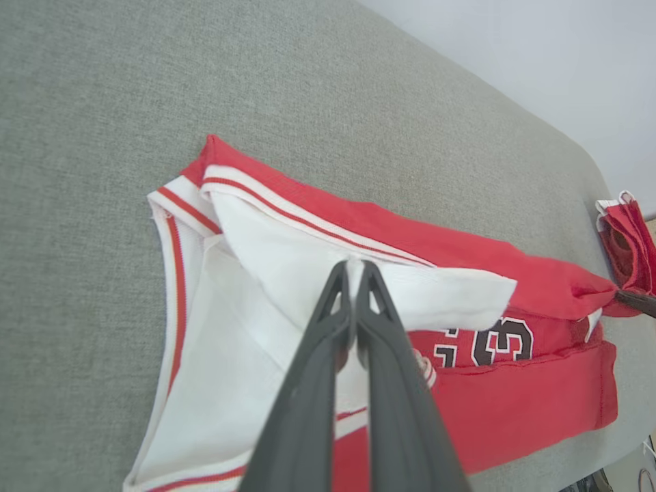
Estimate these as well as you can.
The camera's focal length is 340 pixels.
(1) How far away from the viewer does the point at [240, 442] sit?
Solution: 0.144 m
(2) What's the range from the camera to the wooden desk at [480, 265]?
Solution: not in this picture
(3) Does this frame include the garment?
Solution: yes
(4) Does the point at [497, 149] appear closer to the camera than the point at [96, 211] in this picture?
Solution: no
